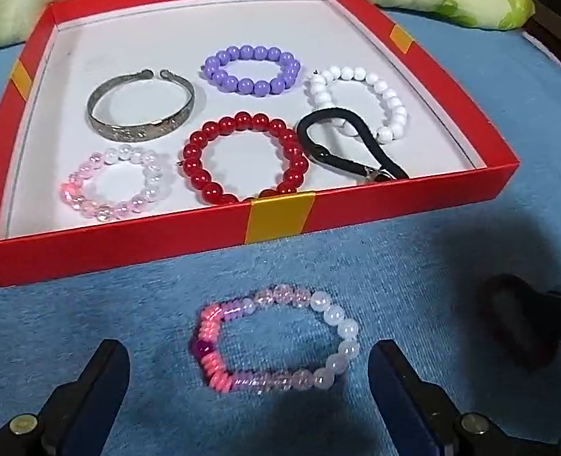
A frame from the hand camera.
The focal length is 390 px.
**Work out how far the spot at pixel (248, 23) is from the camera's viewpoint. Measure in centimeters. Number only.**
28

**Quick one: depth of the spot at pixel (482, 62)? Measure in centimeters. Number only.**
34

**depth from camera for the spot at pixel (182, 272)
Measure in centimeters. Number only.**
15

